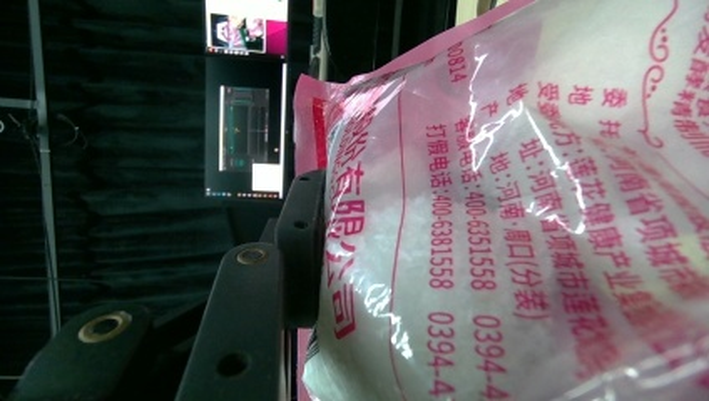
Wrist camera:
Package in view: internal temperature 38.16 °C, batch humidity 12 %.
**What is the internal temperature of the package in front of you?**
38.16 °C

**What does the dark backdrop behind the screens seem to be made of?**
It seems to be made of fabric, like a curtain.

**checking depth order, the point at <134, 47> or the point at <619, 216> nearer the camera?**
The point at <619, 216>

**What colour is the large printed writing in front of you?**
The writing is pinkish red.

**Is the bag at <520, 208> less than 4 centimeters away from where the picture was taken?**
No

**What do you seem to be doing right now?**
I seem to be gripping or reaching for a bag of white contents.

